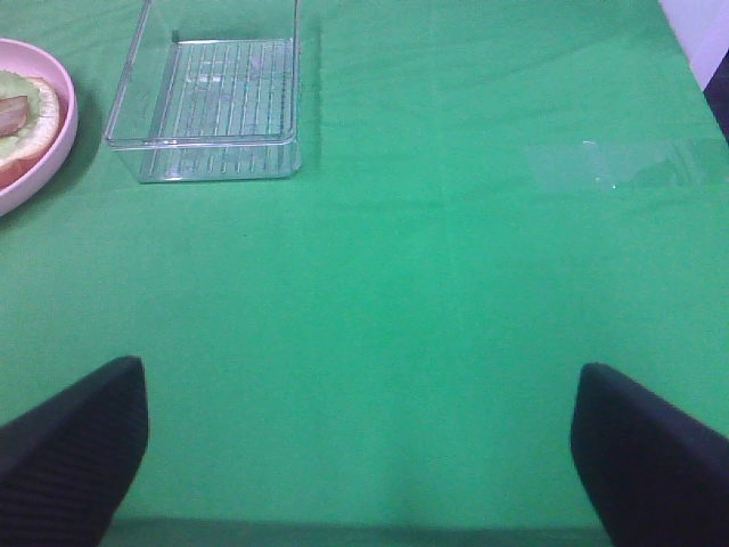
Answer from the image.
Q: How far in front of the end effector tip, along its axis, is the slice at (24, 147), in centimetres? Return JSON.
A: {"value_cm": 32.7}
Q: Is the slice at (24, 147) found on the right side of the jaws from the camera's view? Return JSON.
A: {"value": false}
